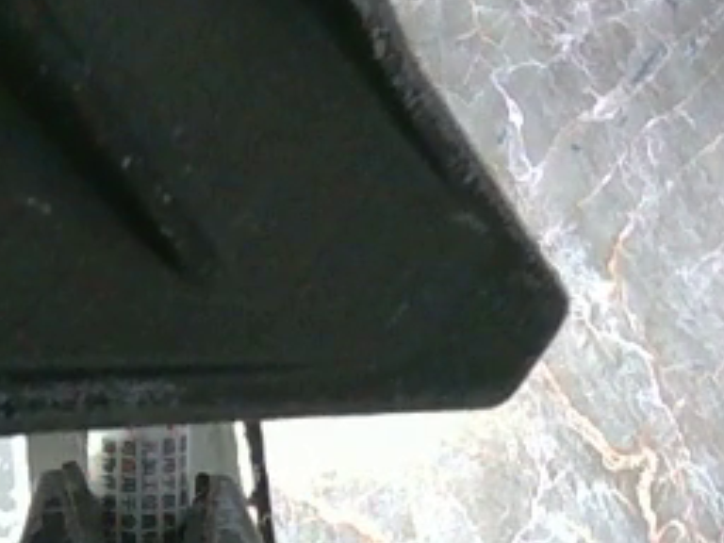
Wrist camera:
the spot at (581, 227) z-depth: 252 mm
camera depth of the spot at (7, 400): 77 mm
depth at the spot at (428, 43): 288 mm
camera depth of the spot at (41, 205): 80 mm
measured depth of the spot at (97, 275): 82 mm
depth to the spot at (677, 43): 241 mm
